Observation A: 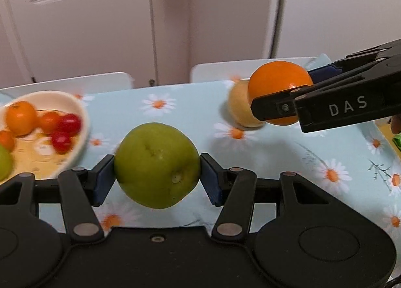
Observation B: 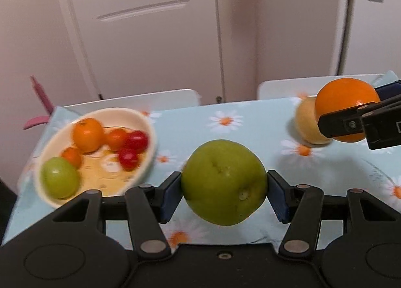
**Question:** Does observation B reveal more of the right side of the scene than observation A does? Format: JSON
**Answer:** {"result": "no"}

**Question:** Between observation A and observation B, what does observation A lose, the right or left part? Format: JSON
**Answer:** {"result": "left"}

